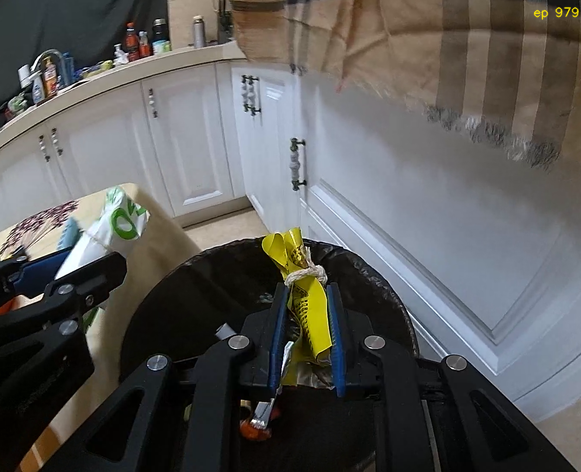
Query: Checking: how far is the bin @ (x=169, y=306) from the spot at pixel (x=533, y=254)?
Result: approximately 36.7 centimetres
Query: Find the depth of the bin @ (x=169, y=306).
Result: approximately 26.6 centimetres
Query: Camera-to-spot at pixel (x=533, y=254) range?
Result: approximately 16.1 centimetres
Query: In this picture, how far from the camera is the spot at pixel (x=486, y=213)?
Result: approximately 20.3 centimetres
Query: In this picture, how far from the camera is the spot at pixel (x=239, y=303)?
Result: approximately 32.4 centimetres
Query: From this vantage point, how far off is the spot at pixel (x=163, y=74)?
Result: approximately 77.1 centimetres
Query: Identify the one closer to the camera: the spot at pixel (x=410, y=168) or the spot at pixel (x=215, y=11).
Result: the spot at pixel (x=410, y=168)
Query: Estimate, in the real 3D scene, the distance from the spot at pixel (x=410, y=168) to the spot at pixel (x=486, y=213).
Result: approximately 10.8 centimetres
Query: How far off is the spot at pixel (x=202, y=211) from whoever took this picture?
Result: approximately 121.3 centimetres
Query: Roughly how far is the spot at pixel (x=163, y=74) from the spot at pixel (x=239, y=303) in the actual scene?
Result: approximately 90.7 centimetres
